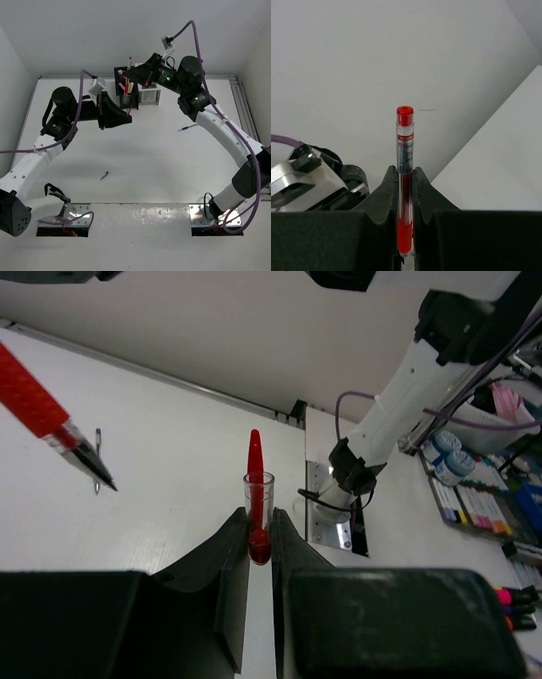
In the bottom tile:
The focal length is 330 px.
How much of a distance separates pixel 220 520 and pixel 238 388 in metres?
0.415

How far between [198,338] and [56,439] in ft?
2.436

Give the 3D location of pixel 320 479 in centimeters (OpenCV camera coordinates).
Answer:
(9.6, 0.9, 70.1)

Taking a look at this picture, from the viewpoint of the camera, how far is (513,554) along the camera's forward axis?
758 millimetres

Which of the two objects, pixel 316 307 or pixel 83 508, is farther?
pixel 316 307

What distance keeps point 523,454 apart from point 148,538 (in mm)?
1202

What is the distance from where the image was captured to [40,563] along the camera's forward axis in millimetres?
425

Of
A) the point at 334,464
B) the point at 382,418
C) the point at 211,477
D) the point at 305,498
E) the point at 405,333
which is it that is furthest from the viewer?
the point at 405,333

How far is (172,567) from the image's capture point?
0.084 metres

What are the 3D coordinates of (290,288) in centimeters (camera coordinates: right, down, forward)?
(3.4, -37.9, 67.1)

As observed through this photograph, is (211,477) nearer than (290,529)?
No

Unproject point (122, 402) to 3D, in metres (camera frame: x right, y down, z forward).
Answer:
(-0.299, -0.144, 0.653)

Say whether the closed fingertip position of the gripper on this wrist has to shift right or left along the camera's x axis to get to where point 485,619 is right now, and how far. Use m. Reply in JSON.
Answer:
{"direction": "right", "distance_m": 0.027}

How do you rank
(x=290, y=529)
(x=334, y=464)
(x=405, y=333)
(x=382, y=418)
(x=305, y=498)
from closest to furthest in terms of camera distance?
(x=290, y=529)
(x=382, y=418)
(x=334, y=464)
(x=305, y=498)
(x=405, y=333)

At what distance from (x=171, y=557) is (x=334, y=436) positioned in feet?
1.618

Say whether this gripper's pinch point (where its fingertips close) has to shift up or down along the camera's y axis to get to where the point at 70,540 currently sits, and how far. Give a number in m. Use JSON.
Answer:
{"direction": "down", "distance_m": 0.071}

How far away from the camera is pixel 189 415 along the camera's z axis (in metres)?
0.698

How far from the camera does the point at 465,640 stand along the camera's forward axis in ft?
0.098

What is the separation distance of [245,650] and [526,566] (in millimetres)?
711

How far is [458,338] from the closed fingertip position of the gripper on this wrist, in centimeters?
34.2

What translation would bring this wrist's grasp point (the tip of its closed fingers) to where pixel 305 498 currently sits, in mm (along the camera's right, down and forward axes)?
(69, 27, 513)

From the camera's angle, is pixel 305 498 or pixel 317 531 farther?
pixel 305 498

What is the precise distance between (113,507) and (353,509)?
419mm

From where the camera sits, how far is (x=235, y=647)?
9.8cm

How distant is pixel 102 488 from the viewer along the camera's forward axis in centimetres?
52.1

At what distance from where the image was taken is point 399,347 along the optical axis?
2.449 feet

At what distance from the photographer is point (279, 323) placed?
72.4cm
